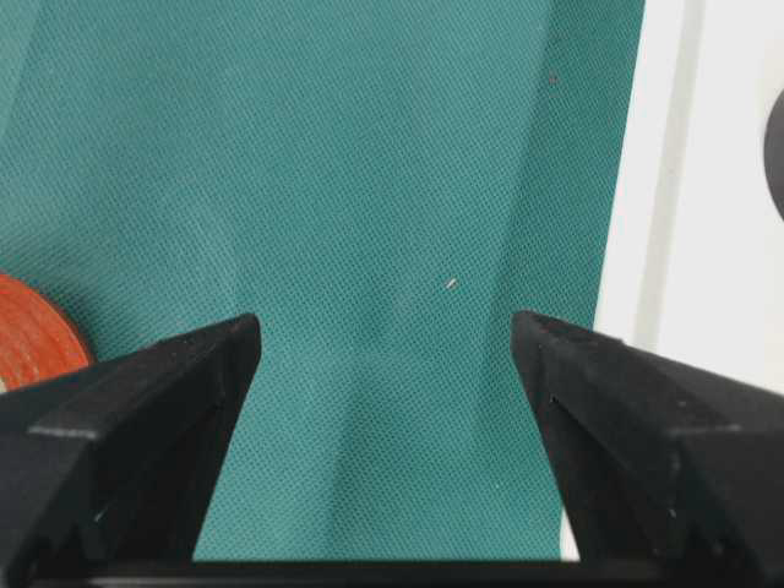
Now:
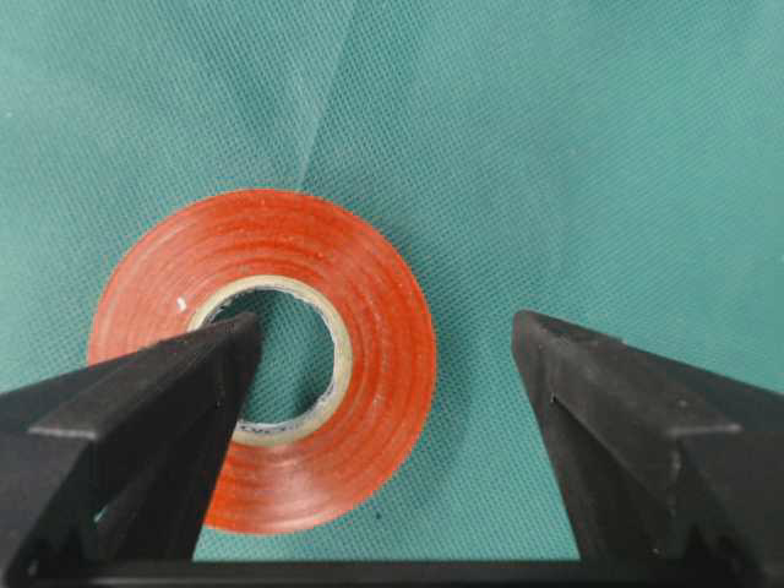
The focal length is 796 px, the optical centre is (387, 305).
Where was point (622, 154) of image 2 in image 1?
[291, 199]
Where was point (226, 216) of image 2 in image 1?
out of view
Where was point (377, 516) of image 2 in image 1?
hidden
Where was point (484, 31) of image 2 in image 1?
[151, 91]
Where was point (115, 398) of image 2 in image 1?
on the gripper
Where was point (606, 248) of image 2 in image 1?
[281, 285]
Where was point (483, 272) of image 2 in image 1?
[161, 317]
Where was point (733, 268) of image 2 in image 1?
[401, 296]
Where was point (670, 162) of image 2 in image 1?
[337, 203]
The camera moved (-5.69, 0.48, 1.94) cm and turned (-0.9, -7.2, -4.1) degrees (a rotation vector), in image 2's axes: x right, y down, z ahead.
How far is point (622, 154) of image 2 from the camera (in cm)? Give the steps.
Same point in image 1: (291, 199)
Lens distortion: small
With the camera's turn undone = (291, 199) rotated by (0.9, 7.2, 4.1) degrees = (400, 184)
Shift in x = 400 - 622 = -222 px
Pixels from centre = 400 - 387 = 13 px
Depth = (focal length * move right - pixels from centre * move ahead) / shift = (796 * (-5.69) - 13 * 1.94) / (-222) = (-4529.24 - 25.22) / (-222) = -4554.46 / (-222) = 20.5 cm
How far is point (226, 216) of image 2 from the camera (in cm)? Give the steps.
Same point in image 1: out of view, so can't triangulate
Depth ≈ 17.3 cm
